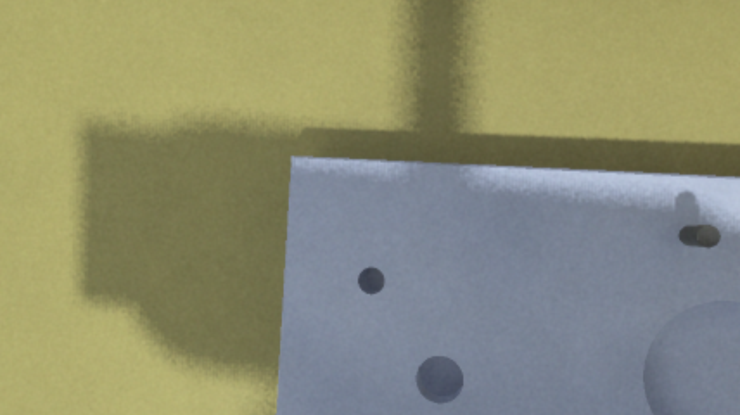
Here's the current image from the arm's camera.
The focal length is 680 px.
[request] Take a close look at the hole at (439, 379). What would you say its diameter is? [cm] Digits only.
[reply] 1
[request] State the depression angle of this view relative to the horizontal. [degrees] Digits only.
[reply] 79
